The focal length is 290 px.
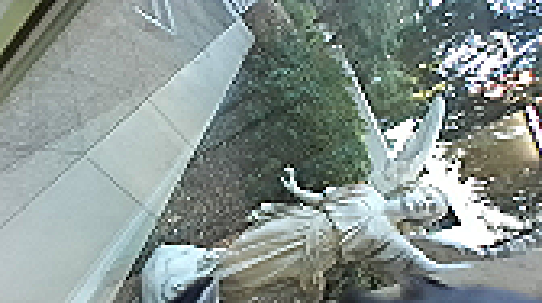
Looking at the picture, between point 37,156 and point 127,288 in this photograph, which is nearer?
point 37,156

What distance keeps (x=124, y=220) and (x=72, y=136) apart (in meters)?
0.43

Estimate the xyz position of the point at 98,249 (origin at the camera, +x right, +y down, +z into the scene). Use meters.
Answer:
(-0.725, 0.418, 1.229)

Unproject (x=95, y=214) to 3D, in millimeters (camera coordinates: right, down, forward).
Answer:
(-730, 264, 1215)

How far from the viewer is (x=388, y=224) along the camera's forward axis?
3.831 feet

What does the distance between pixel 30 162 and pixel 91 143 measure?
21.1cm

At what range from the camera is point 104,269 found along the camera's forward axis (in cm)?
125.5

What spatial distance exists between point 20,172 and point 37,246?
0.28 meters

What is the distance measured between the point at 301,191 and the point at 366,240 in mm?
320

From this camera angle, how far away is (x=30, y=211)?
1.04 m

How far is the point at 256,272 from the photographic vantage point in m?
1.21

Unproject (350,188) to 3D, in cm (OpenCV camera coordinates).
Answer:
(34.5, 16.1, 125.4)

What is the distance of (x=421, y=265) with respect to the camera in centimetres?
114.5

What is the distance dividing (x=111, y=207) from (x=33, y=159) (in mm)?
360

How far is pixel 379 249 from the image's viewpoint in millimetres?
1147

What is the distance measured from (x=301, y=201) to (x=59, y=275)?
0.98 meters

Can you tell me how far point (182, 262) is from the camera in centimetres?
126.4

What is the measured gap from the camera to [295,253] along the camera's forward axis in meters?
1.18

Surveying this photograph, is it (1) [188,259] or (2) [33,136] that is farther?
(1) [188,259]

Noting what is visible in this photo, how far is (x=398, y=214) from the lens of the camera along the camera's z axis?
119.3 cm

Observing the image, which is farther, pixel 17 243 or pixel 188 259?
pixel 188 259
